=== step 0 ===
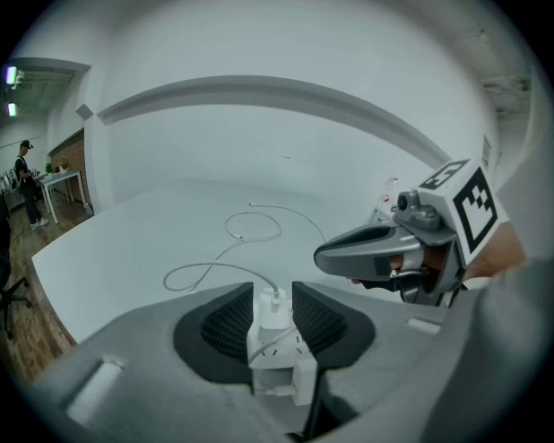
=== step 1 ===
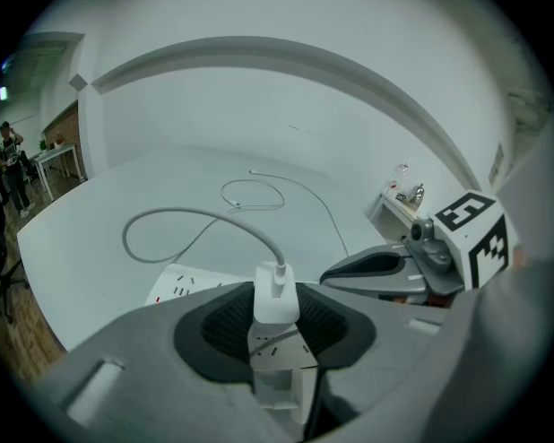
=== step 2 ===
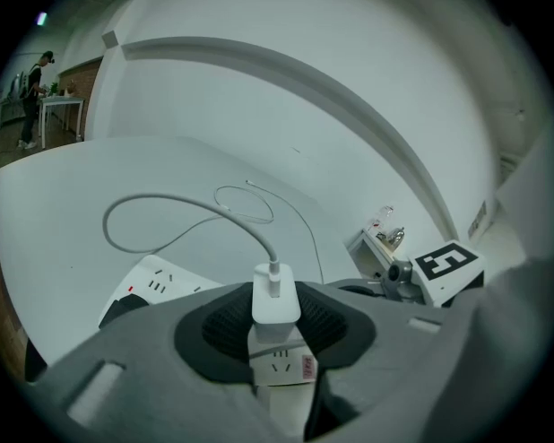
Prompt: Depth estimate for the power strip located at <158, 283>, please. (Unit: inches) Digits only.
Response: 3.7

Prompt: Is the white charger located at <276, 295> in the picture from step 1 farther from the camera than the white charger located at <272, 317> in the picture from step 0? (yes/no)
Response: no

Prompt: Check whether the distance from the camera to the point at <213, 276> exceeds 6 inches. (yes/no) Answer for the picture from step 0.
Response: yes

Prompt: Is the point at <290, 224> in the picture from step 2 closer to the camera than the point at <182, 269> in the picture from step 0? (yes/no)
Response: no

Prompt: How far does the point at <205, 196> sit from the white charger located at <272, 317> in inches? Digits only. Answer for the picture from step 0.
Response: 24.4

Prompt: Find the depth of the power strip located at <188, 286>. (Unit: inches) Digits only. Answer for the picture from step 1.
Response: 4.4

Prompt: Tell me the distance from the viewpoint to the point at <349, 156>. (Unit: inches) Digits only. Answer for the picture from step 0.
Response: 35.5

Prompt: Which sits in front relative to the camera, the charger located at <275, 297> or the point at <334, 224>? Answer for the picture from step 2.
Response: charger located at <275, 297>

